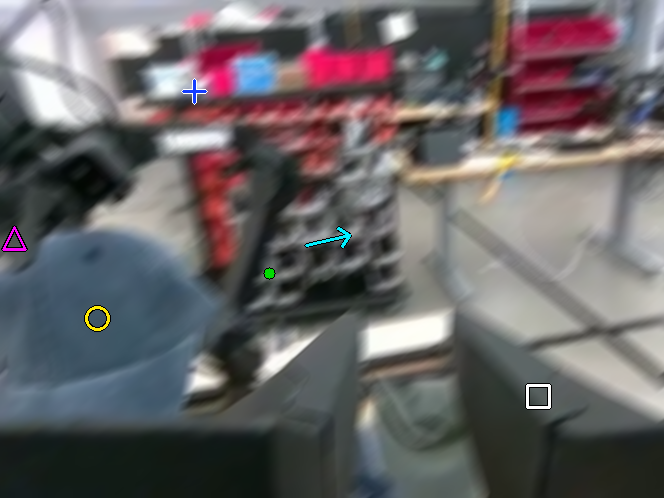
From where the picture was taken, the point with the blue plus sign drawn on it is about 262 cm away.
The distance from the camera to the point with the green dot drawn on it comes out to 242 cm.
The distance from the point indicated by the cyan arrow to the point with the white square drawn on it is 232 cm.
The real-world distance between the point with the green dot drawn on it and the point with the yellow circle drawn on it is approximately 210 cm.
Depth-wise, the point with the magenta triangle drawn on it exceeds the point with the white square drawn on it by 27 cm.
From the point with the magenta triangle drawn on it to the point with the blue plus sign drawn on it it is 252 cm.
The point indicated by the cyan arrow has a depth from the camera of 238 cm.
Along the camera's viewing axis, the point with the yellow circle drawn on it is 33 cm out.
